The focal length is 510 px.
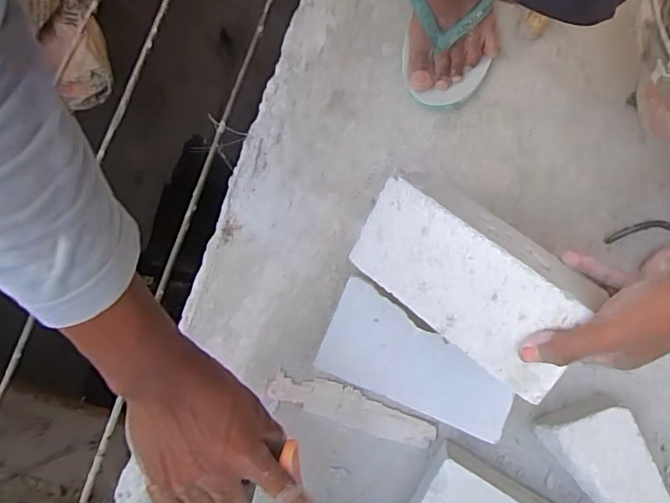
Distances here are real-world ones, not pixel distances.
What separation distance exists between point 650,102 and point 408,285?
0.351 metres

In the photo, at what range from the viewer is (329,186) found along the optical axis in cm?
62.7

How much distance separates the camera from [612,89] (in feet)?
1.914

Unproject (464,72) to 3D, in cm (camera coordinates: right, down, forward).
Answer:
(16.0, -22.0, 60.4)

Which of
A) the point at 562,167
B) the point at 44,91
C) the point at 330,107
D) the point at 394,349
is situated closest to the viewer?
the point at 44,91

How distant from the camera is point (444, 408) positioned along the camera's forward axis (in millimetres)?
498

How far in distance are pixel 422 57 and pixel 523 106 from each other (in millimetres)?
138

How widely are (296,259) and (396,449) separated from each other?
0.247 meters

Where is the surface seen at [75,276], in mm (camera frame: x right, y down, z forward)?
(-148, 14, 319)

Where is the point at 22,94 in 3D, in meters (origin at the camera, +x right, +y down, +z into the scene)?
(-0.152, -0.078, 0.271)

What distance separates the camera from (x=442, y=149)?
610 millimetres

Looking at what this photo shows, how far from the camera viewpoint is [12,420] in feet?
3.201

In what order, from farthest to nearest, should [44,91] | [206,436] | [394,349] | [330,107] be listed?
[330,107] > [394,349] > [206,436] > [44,91]

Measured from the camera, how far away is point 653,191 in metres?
0.565

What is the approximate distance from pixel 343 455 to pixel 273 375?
0.391 ft

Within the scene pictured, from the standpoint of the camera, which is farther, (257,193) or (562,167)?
(257,193)

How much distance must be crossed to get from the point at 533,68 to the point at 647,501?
0.490m

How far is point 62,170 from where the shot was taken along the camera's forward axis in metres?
0.297

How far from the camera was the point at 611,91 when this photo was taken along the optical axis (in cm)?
58.4

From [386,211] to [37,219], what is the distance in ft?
0.788

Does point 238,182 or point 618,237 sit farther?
point 238,182

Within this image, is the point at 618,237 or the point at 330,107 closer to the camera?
the point at 618,237

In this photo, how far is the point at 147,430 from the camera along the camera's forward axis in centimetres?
38.6
